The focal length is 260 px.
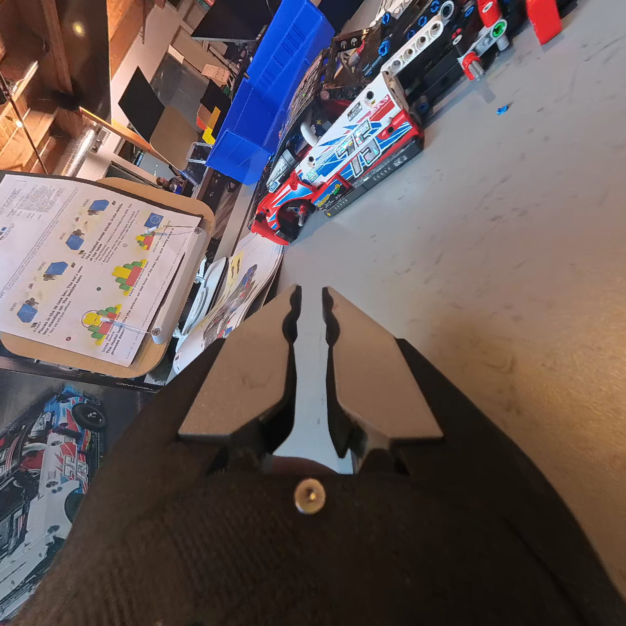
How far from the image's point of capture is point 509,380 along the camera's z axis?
99 mm

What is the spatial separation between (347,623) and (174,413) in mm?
55

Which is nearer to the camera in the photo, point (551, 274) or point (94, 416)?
point (551, 274)

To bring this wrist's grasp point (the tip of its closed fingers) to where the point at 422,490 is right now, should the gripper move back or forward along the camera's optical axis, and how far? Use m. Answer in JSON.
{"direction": "back", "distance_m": 0.101}

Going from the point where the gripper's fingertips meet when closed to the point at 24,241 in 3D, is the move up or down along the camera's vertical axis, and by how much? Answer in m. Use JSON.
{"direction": "up", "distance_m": 0.108}

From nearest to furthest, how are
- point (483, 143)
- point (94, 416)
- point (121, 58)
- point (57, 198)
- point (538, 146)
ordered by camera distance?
point (538, 146)
point (483, 143)
point (94, 416)
point (57, 198)
point (121, 58)

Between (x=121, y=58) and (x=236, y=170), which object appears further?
(x=121, y=58)

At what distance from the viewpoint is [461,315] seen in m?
0.12

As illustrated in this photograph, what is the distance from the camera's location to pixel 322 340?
19.8cm

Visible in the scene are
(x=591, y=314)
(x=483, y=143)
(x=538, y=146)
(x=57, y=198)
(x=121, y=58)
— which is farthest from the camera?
(x=121, y=58)

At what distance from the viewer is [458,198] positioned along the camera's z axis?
14.5 cm

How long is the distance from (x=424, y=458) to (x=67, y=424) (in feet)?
1.83

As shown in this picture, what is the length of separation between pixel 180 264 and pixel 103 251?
0.421 feet

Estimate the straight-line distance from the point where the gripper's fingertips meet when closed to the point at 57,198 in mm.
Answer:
593

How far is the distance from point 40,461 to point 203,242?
1.375 feet

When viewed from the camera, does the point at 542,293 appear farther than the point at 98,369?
No

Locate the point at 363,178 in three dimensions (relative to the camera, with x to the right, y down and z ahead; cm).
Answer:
(4.1, -11.0, 21.6)

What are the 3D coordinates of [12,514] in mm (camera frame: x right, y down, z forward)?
(-435, 292, 381)

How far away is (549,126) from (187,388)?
0.607 ft

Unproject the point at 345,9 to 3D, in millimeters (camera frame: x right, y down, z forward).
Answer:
(56, -523, 453)

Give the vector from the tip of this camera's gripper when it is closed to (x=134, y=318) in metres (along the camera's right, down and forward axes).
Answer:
(-0.287, 0.024, 0.271)

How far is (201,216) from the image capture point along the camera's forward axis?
0.49 m

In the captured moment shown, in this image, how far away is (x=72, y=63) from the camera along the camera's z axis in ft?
14.51

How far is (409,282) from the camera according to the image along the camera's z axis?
15.2 centimetres

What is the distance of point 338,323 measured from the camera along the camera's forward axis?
102 millimetres

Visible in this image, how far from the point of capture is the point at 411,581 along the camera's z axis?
0.133 feet

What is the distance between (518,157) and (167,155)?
6.812ft
